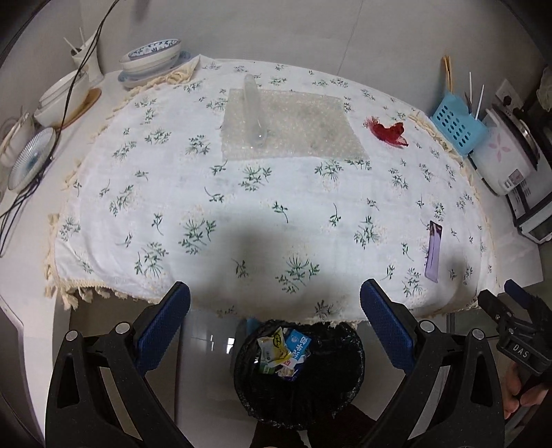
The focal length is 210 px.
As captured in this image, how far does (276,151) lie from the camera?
0.936 feet

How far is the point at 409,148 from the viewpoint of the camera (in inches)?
13.78

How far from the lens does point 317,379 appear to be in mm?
453

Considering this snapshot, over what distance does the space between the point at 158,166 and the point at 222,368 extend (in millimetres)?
943

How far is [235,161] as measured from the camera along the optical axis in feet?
0.881

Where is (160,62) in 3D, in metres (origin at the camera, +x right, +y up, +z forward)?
(-0.241, 0.349, 0.301)

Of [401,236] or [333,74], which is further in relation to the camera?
[333,74]

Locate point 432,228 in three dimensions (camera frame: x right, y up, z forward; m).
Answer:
(0.249, -0.002, 0.268)

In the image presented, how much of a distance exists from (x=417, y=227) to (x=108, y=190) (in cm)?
44.9

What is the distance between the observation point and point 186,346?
2.719ft

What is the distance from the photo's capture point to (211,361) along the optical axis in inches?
32.38

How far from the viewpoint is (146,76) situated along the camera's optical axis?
0.314m

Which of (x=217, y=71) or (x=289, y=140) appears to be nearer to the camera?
(x=289, y=140)

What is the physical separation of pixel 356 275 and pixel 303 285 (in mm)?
65

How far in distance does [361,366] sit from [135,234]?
0.486 metres

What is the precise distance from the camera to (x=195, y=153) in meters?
0.267

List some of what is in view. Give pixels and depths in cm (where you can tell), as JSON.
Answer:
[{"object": "clear plastic tube", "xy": [254, 110]}, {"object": "red crumpled wrapper", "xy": [388, 133], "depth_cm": 33.5}, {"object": "black cable", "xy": [69, 90]}, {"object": "black bin", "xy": [298, 372], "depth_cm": 52.1}, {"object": "floral tablecloth", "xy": [242, 193], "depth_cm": 24.9}]

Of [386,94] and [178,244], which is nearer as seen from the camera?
[178,244]
